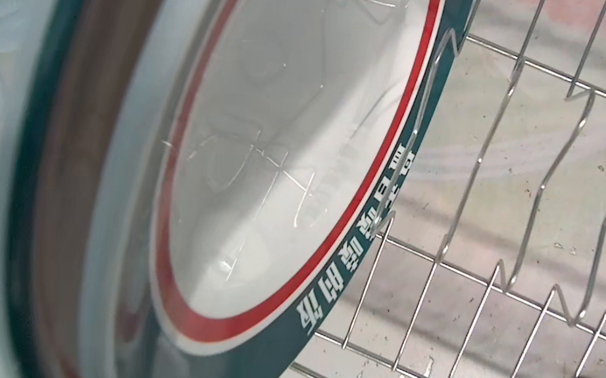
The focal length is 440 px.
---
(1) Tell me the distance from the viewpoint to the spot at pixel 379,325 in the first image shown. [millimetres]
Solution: 272
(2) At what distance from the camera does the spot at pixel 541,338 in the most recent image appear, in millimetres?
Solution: 250
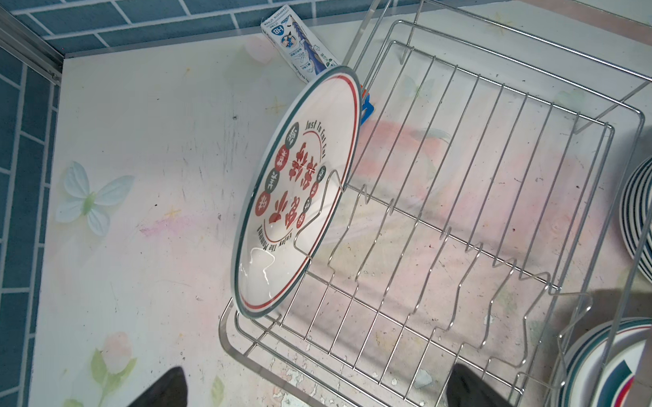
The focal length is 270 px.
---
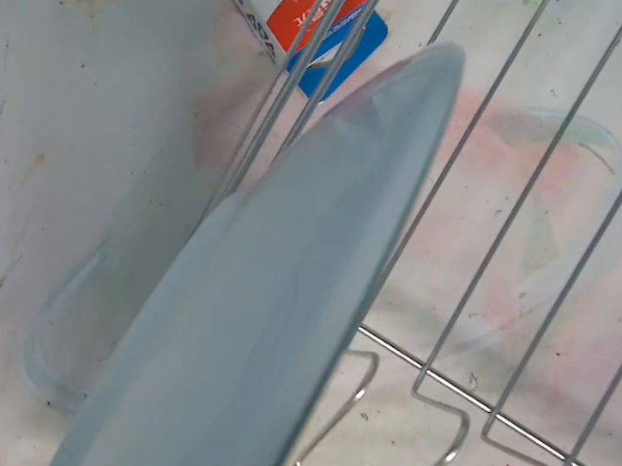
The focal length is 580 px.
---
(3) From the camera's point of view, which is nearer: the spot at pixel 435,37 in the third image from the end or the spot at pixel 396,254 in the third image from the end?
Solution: spot at pixel 435,37 in the third image from the end
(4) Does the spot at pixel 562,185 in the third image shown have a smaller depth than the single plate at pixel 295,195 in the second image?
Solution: Nope
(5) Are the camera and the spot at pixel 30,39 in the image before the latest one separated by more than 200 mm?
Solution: Yep
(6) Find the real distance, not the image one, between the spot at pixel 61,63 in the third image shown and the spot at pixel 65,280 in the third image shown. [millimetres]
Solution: 97
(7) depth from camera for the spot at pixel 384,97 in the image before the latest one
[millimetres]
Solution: 377
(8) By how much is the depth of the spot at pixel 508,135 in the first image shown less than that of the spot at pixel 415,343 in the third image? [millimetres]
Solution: 46
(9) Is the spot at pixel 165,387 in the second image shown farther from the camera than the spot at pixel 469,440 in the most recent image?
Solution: Nope
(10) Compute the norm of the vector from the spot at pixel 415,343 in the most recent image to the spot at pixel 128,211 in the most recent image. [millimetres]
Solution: 138
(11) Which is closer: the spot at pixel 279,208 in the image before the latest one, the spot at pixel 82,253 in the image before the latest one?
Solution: spot at pixel 279,208 in the image before the latest one
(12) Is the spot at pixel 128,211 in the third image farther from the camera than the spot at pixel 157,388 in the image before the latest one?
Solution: Yep
